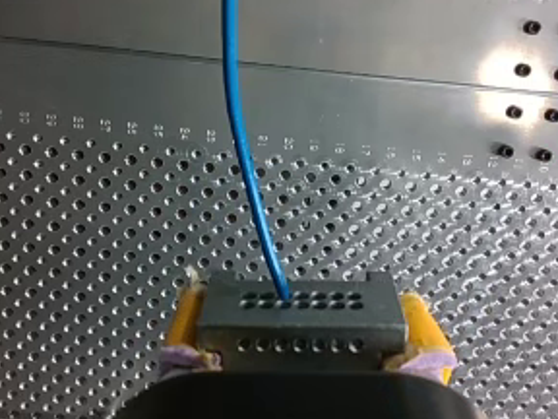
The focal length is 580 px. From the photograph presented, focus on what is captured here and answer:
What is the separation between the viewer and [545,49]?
0.425m

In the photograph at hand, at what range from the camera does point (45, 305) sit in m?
0.494

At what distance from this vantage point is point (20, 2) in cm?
42.3

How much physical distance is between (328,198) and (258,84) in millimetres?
103

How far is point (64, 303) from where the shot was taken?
49.1cm

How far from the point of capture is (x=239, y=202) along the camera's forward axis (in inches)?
18.21

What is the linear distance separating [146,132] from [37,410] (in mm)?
272

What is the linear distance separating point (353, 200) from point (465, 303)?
133 millimetres

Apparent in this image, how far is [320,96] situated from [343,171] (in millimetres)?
61

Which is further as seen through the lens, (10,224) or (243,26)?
(10,224)

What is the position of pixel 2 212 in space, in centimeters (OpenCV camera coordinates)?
(-21.8, 0.2, 46.9)

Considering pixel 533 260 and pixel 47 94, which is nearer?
pixel 47 94

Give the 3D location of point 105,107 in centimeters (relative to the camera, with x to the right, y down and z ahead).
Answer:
(-13.0, -7.6, 44.4)

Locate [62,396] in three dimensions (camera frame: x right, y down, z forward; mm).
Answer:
(-190, 165, 518)

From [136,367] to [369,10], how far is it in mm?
348

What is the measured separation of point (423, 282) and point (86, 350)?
0.292m

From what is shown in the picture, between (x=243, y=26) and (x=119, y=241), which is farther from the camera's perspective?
(x=119, y=241)

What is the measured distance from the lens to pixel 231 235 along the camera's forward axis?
0.472 metres

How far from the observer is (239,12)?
422 mm

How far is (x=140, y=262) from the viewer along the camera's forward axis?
479 millimetres

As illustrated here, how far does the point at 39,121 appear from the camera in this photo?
44.8cm
